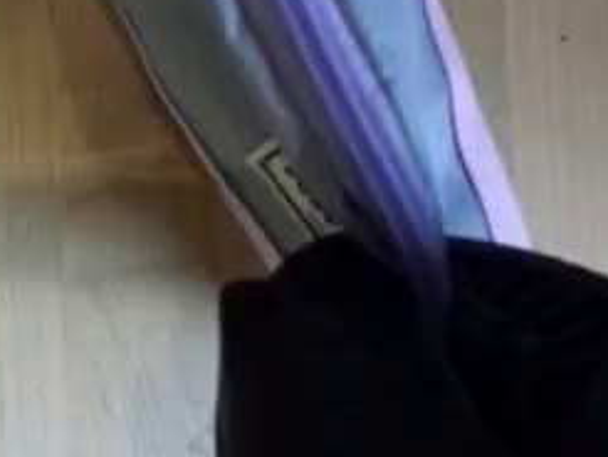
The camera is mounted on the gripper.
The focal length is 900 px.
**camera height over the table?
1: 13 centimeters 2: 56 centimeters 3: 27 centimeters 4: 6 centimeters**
3

